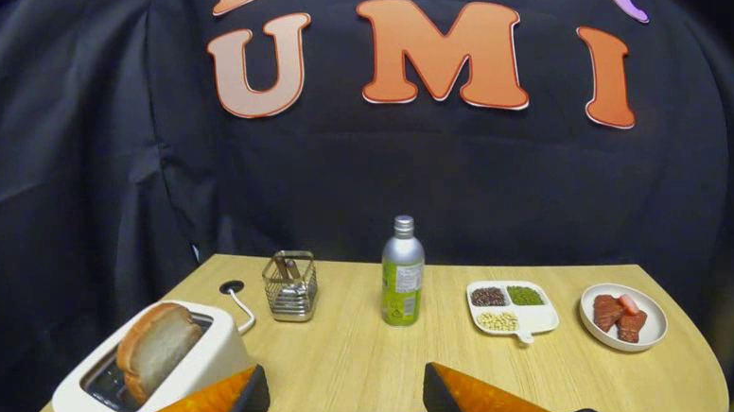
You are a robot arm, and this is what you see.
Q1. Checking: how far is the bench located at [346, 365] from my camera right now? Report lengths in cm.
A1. The z-distance from the camera to the bench located at [346, 365] is 38.3 centimeters.

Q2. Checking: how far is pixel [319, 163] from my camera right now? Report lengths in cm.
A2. The z-distance from the camera to pixel [319, 163] is 76.8 centimeters.

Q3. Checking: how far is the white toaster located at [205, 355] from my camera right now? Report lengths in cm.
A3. The z-distance from the camera to the white toaster located at [205, 355] is 19.6 centimeters.

